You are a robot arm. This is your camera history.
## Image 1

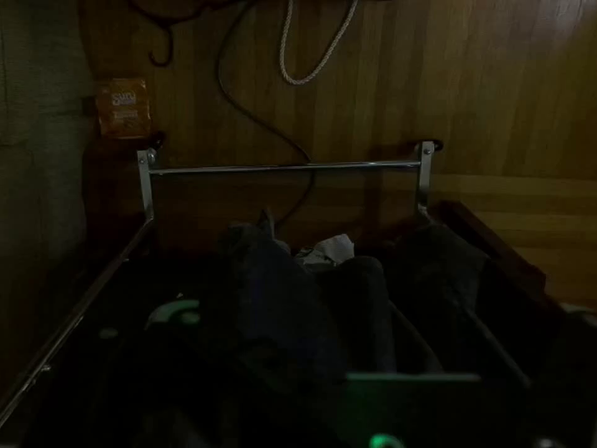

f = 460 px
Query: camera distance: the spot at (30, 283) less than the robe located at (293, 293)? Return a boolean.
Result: False
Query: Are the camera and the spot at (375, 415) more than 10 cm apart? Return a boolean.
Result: False
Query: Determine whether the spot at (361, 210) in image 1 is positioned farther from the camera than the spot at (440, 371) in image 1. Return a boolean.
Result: True
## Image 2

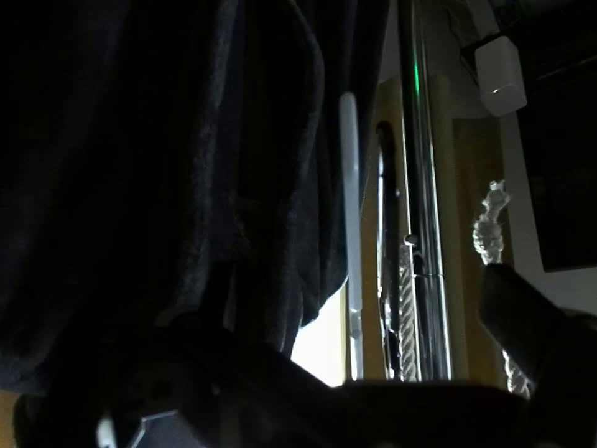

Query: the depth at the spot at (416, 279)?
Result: 38.1 cm.
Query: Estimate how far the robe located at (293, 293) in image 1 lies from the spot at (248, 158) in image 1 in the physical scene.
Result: 84.9 cm.
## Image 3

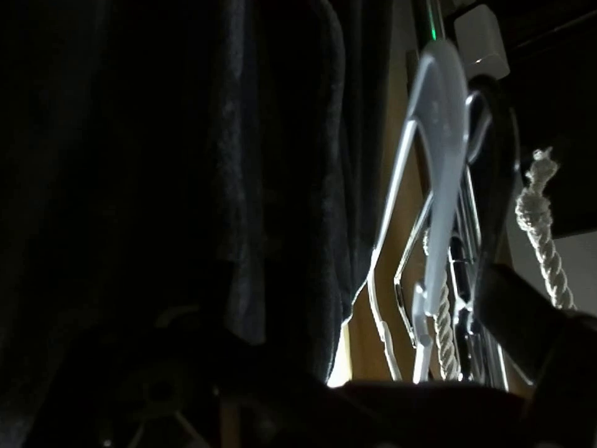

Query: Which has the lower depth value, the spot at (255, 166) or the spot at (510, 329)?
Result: The spot at (510, 329).
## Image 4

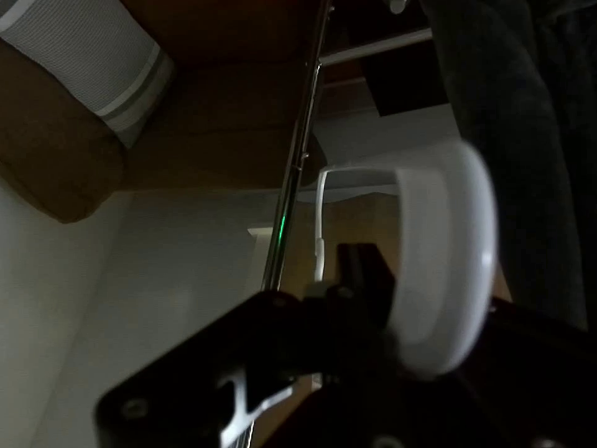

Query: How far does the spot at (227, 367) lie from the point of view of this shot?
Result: 9.7 cm.
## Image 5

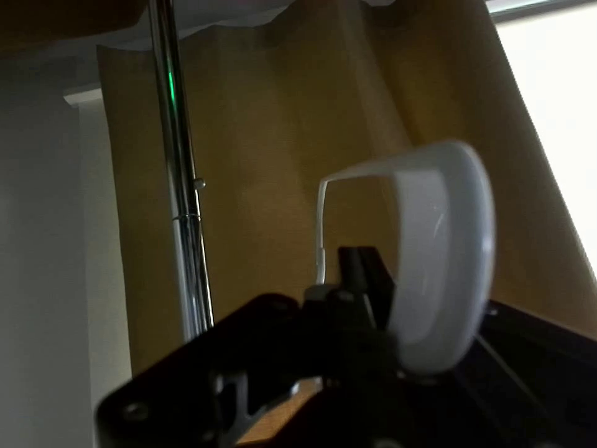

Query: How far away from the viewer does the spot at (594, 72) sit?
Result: 111.7 cm.
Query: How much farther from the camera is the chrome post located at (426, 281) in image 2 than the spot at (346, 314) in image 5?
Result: 25.9 cm.
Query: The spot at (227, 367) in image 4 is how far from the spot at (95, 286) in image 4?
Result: 166.9 cm.
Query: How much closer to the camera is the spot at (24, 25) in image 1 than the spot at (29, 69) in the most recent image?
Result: 49.8 cm.
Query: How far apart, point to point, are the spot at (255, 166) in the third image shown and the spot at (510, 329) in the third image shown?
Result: 13.2 cm.
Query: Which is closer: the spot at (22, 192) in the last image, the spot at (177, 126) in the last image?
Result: The spot at (177, 126) in the last image.
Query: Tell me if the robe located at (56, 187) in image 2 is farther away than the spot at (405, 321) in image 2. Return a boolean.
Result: False
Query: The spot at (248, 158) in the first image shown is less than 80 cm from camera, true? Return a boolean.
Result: False
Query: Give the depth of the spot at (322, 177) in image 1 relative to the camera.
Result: 133.6 cm.
